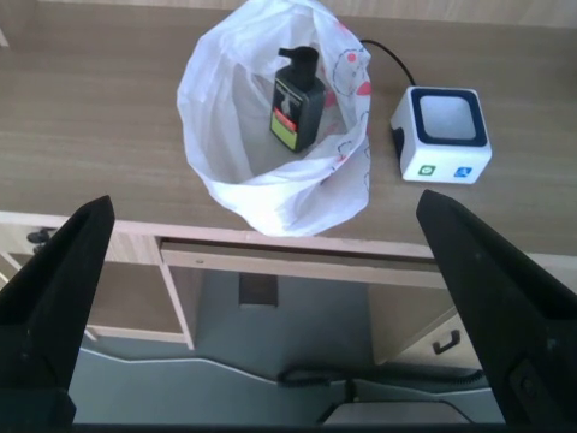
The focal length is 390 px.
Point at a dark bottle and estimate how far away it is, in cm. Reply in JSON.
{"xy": [301, 89], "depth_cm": 46.0}
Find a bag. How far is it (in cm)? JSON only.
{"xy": [295, 193], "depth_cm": 41.4}
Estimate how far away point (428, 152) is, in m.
0.48
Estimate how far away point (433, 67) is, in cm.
63.9
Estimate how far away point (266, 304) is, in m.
1.15
